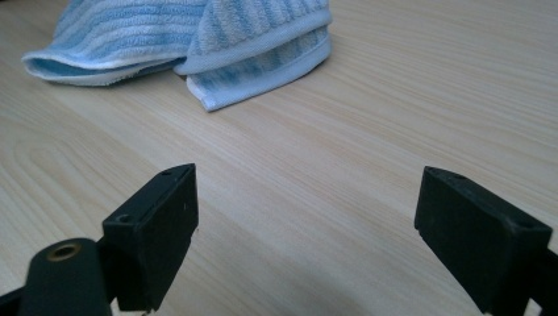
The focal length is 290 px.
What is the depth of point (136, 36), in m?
0.193
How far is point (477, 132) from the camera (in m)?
0.199
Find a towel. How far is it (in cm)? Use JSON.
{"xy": [198, 40], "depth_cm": 19.0}
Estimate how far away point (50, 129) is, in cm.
18.7
